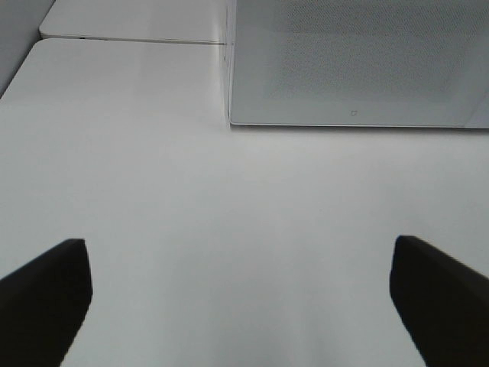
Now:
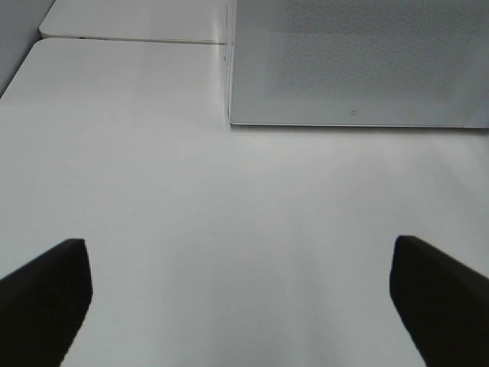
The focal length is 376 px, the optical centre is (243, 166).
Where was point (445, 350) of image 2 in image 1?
on the gripper
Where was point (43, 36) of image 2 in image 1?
[43, 36]
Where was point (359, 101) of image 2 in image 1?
[359, 101]
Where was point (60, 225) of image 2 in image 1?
[60, 226]
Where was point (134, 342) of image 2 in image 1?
[134, 342]
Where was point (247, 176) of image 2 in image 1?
[247, 176]
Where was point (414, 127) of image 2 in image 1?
[414, 127]
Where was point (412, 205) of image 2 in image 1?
[412, 205]
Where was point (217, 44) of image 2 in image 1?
[217, 44]
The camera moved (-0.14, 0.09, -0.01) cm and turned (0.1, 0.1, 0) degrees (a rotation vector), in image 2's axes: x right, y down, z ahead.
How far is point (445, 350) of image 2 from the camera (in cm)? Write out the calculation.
Match in image 1: it moves with the camera, so can't triangulate
Estimated depth ≈ 9.5 cm
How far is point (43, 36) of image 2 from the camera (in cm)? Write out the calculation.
Match in image 1: (43, 36)
Lens distortion: small
Corrected for the turn = (43, 36) rotated by (-0.1, -0.1, 0) degrees = (42, 37)
Parallax in x = 42 - 43 = -1 px, too small to triangulate
Estimated depth ≈ 68.9 cm
